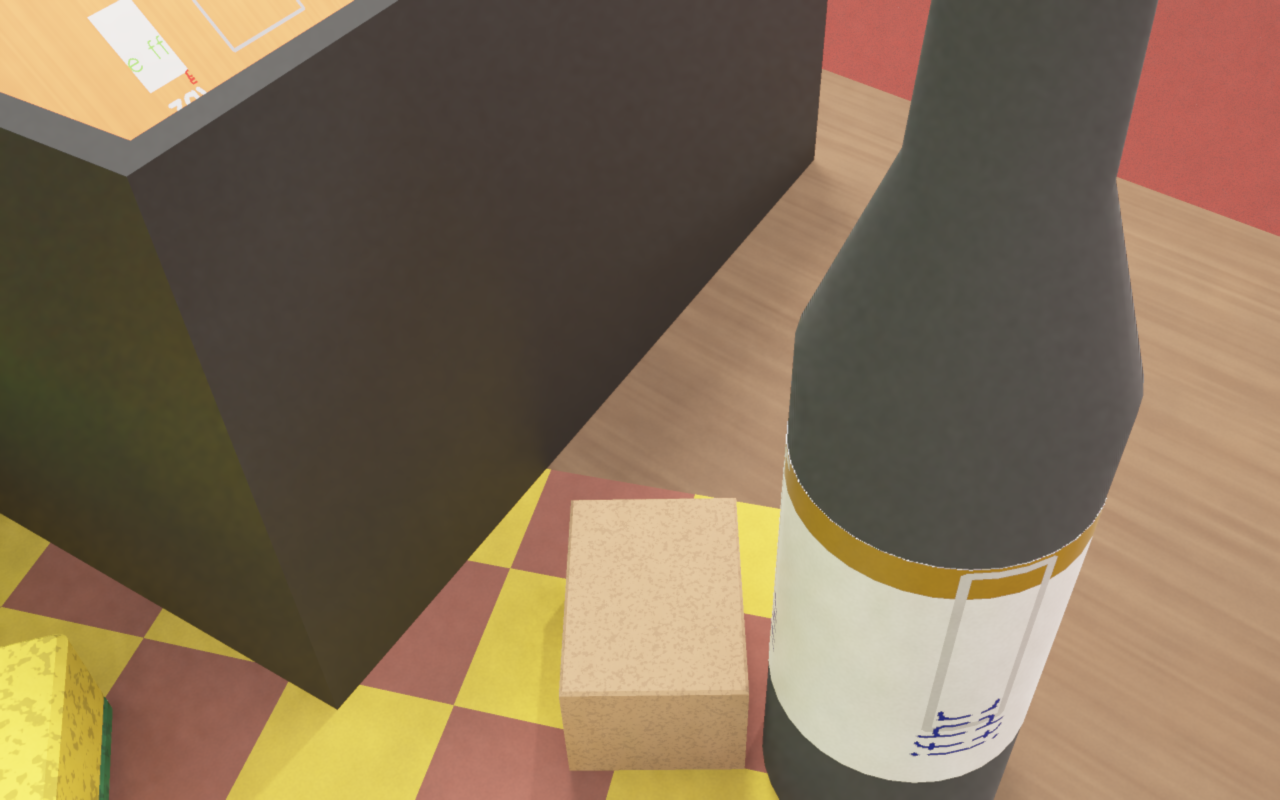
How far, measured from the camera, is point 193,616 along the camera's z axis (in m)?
0.335

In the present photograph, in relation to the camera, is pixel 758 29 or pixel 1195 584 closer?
pixel 1195 584

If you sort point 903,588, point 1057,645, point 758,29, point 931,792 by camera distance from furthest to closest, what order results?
1. point 758,29
2. point 1057,645
3. point 931,792
4. point 903,588

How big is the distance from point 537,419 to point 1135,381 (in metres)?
0.201

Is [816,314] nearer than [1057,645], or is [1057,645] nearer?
[816,314]

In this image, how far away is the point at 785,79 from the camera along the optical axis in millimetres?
441

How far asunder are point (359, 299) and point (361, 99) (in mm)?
45

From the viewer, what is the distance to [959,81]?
0.162m

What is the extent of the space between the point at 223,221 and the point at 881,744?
16.8 centimetres

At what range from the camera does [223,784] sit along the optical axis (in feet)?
1.002

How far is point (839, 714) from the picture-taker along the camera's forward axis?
249 millimetres

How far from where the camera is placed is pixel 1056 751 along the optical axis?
1.001 feet

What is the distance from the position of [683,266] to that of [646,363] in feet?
0.121

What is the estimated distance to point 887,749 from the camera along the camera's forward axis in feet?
0.820

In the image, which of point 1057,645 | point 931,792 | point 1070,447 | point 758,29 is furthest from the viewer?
point 758,29

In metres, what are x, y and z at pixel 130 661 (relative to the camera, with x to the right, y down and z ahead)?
(-0.142, 0.073, 0.333)

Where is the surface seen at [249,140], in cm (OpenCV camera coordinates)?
(-7.3, -4.8, 22.2)

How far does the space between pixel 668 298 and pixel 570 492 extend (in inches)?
3.33

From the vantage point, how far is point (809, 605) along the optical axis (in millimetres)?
236

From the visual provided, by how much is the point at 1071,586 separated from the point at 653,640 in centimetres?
10.3

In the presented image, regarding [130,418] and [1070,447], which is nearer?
[1070,447]

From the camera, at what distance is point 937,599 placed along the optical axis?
0.212m

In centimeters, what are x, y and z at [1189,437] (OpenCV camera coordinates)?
(17.6, 1.2, 38.1)
